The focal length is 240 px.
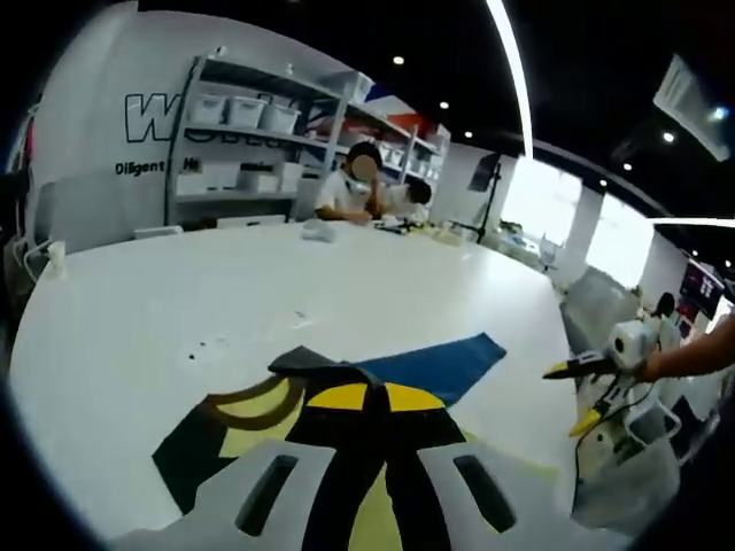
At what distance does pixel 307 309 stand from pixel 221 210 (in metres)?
2.216

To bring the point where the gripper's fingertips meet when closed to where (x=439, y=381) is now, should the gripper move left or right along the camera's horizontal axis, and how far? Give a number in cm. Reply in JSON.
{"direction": "right", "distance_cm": 11.4}

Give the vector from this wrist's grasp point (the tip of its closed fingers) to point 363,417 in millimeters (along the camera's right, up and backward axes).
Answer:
(-1, 1, 49)

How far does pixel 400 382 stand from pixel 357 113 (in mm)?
3050

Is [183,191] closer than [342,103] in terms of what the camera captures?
Yes

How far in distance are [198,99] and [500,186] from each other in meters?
5.609

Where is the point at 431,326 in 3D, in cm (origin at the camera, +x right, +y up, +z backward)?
(13.2, -11.7, -52.6)

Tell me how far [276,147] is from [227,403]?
110.52 inches

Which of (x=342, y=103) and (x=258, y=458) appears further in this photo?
(x=342, y=103)

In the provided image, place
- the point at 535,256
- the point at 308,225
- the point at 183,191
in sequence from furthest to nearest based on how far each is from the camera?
1. the point at 535,256
2. the point at 183,191
3. the point at 308,225

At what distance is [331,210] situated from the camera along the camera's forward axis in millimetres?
1407

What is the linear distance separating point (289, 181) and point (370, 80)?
5.463ft

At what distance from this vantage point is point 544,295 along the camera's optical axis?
99.3 cm

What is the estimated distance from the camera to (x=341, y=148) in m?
2.391

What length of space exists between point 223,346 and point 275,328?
0.101 metres

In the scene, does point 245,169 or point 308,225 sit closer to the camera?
point 308,225

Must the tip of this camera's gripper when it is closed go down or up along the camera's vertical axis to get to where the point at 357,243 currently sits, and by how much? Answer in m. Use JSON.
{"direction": "up", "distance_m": 0.173}

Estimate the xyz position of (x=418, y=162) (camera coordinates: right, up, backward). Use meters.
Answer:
(0.791, 1.913, -3.814)

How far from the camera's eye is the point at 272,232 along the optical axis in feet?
2.848

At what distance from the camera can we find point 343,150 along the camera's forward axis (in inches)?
95.17

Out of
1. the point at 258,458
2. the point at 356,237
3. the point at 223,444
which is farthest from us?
the point at 356,237

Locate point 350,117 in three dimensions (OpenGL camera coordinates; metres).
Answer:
(-0.293, 2.140, -2.833)

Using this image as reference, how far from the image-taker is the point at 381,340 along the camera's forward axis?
0.443m

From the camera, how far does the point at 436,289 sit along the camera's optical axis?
2.396 ft

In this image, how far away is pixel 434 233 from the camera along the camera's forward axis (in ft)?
5.044

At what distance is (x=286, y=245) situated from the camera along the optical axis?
2.545 ft

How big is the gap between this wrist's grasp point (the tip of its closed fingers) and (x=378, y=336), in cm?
33.4
